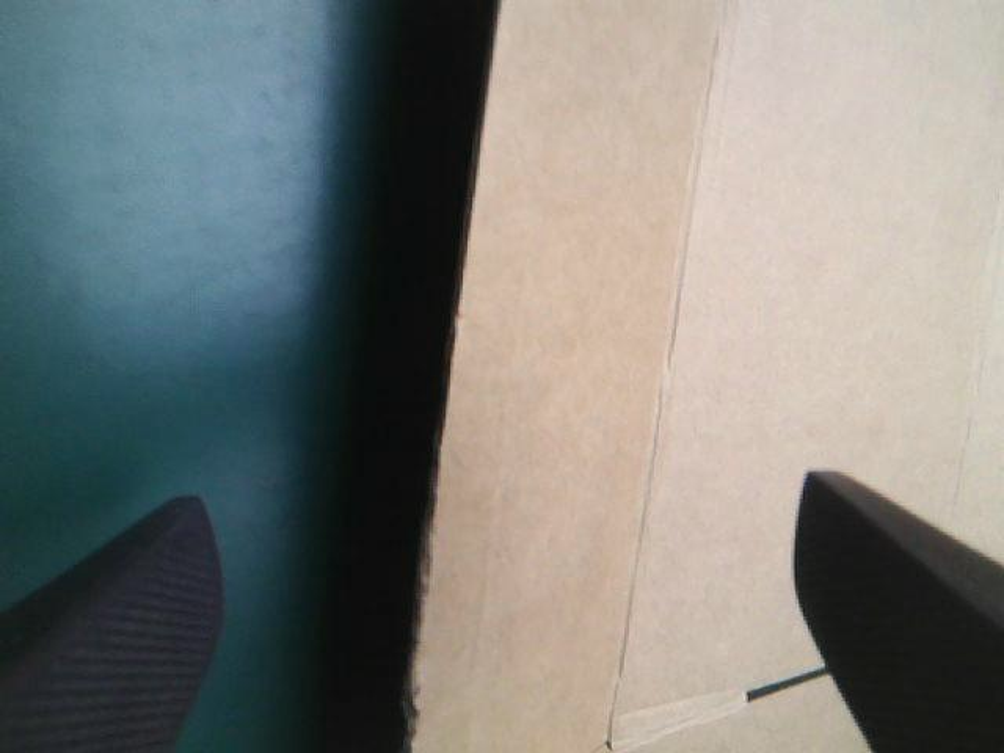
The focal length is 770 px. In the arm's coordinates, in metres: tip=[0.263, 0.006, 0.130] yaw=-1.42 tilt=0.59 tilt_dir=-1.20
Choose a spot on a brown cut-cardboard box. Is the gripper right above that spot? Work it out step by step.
Brown cut-cardboard box: pixel (733, 273)
Going straight down, the gripper lands at: (344, 427)
Gap right in the picture: about 0.130 m
Gap up in the picture: about 0.020 m
Picture right, in the arm's axes = (cos(yaw), sin(yaw)) = (cos(-1.42), sin(-1.42)) = (0.150, -0.989)
Picture up, in the arm's axes = (-sin(yaw), cos(yaw)) = (0.989, 0.150)
Move = gap right * picture right + gap up * picture up = 0.130 * (0.150, -0.989) + 0.020 * (0.989, 0.150) = (0.039, -0.126) m
Target = tip + move = (0.263, 0.006) + (0.039, -0.126) = (0.302, -0.120) m
Length of the move = sqrt(0.039^2 + (-0.126)^2) = 0.132 m
Lined up (within 0.02 m)? 0.132 >= 0.02, so no
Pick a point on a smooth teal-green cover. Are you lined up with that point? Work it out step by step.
Smooth teal-green cover: pixel (182, 137)
Going straight down, the gripper lands at: (344, 427)
Gap right in the picture: about -0.026 m
Gap up in the picture: about 0.063 m
Picture right, in the arm's axes = (cos(yaw), sin(yaw)) = (cos(-1.42), sin(-1.42)) = (0.150, -0.989)
Picture up, in the arm's axes = (-sin(yaw), cos(yaw)) = (0.989, 0.150)
Move = gap right * picture right + gap up * picture up = -0.026 * (0.150, -0.989) + 0.063 * (0.989, 0.150) = (0.058, 0.035) m
Target = tip + move = (0.263, 0.006) + (0.058, 0.035) = (0.321, 0.041) m
Length of the move = sqrt(0.058^2 + 0.035^2) = 0.068 m
Lined up (within 0.02 m)? 0.068 >= 0.02, so no
